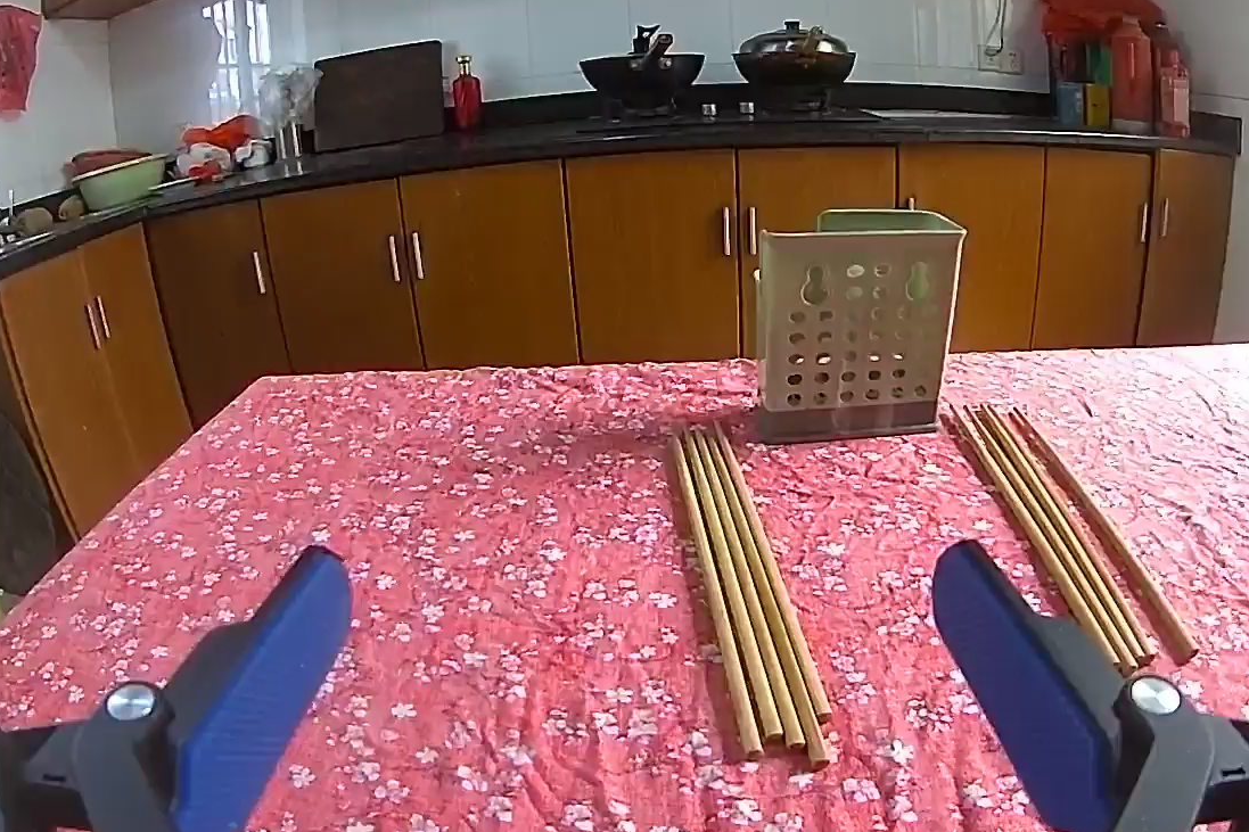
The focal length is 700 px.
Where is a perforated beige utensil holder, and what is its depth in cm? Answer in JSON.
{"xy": [854, 296], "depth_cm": 42.0}
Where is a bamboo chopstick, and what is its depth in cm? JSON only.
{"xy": [678, 455], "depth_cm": 44.3}
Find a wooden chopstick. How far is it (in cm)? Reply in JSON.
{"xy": [1158, 603], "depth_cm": 26.3}
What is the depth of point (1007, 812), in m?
0.188
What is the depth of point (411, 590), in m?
0.330
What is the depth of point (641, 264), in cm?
156.4
